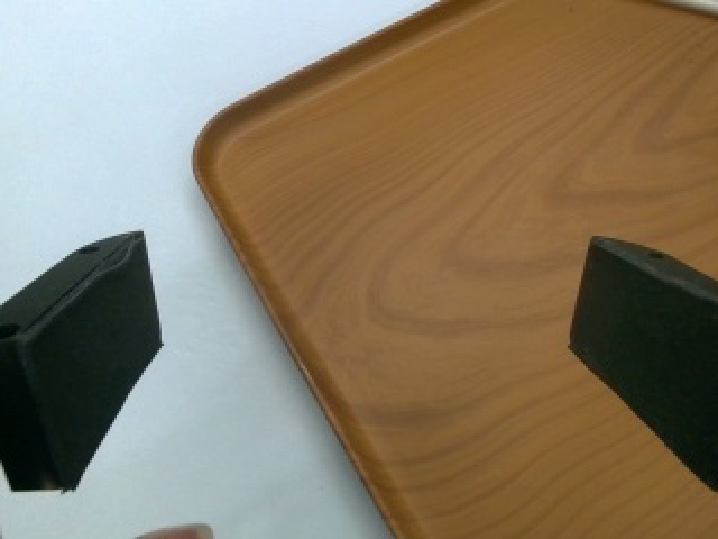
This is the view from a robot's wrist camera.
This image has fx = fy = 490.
What distance is the point at x=586, y=52 from the camera at? Roughly is fine.

~252 mm

Which is closer: the point at x=30, y=81, the point at x=86, y=360?

The point at x=86, y=360

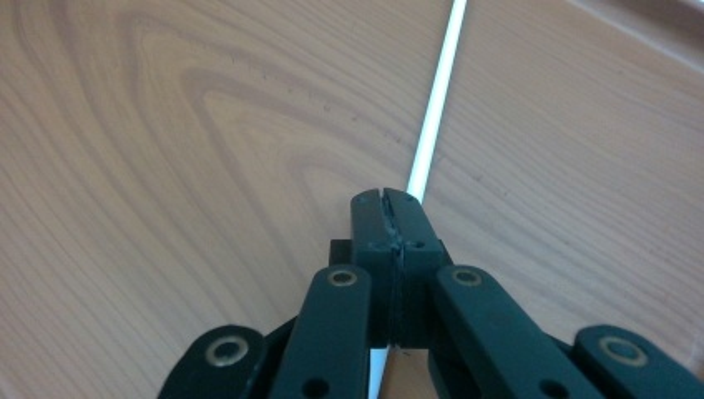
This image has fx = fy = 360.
What distance is the point at x=576, y=123 from the camera at? Roughly is fine.

~120 mm

Which is closer: the point at x=27, y=182, the point at x=377, y=208?

The point at x=377, y=208

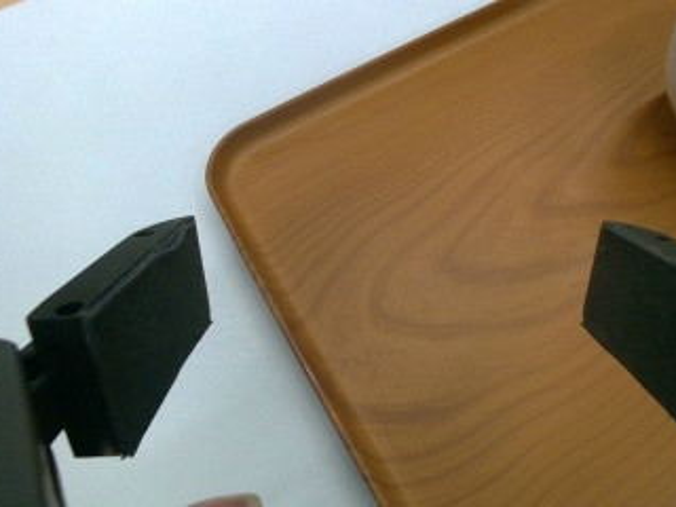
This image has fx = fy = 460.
What distance is the point at x=620, y=391 from the camera at? Roughly is fine.

~170 mm

Which is closer: the point at x=548, y=436, the point at x=558, y=74?

The point at x=548, y=436

